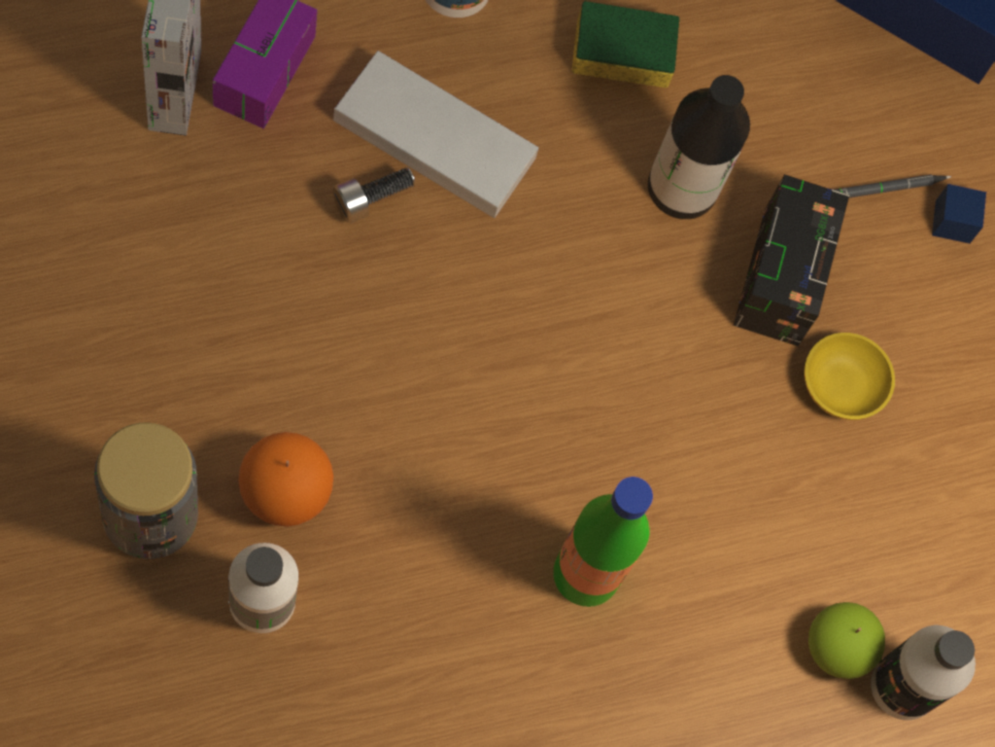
1. How much is the distance from the bottle at x=923, y=672 to the bolt at x=364, y=195? Roughly is fine. Reply in plain English.
The direct distance between the bottle at x=923, y=672 and the bolt at x=364, y=195 works out to 2 feet.
2. Estimate the distance between the camera and the bottle at x=923, y=672. Roughly is fine. Reply in plain English.
By my estimate, the bottle at x=923, y=672 is 6 feet from the camera.
3. How far into the scene is the box at x=791, y=261, counting from the camera? Roughly is fine. Reply in plain English.
The box at x=791, y=261 lies at roughly 6 feet from the camera.
